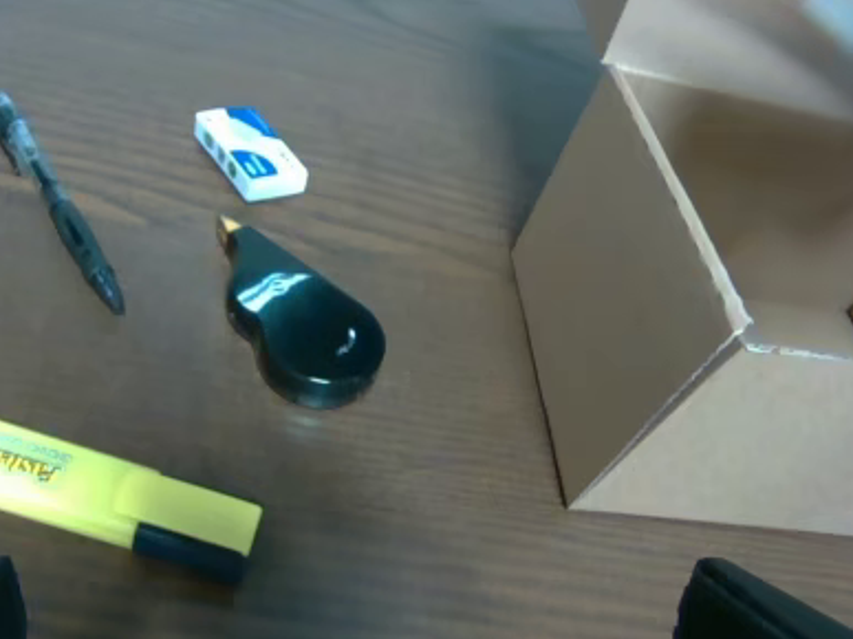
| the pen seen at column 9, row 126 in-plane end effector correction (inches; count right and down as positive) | -5.7, -0.9 |
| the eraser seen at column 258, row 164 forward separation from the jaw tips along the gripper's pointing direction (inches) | 9.7 |
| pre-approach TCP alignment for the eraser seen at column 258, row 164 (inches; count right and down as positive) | -1.5, -0.2 |
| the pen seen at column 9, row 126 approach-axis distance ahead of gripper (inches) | 9.7 |
